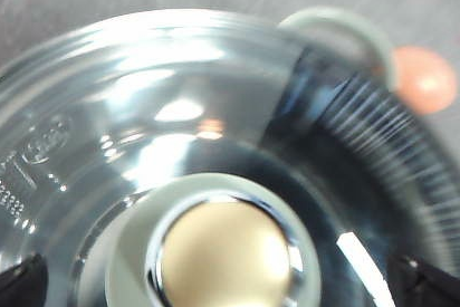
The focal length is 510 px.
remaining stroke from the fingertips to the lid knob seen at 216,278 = 0.4 in
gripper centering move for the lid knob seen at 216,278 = Left: 0.0 in, down: 0.4 in
